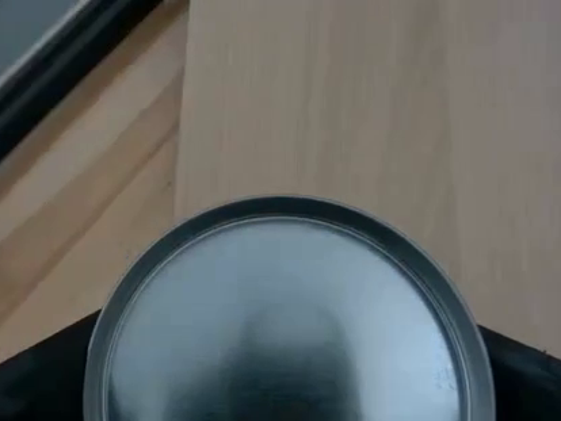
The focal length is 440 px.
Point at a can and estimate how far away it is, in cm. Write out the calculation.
Pixel: (286, 344)
Endpoints: (90, 343), (483, 343)
Span in pixels = 483 - 90 = 393 px
True span ≈ 7.0 cm
Distance = focal length × true span / span in pixels = 440 × 7.0 / 393 = 7.8 cm
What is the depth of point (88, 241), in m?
0.24
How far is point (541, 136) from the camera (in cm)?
19.9
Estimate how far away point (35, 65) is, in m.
0.25
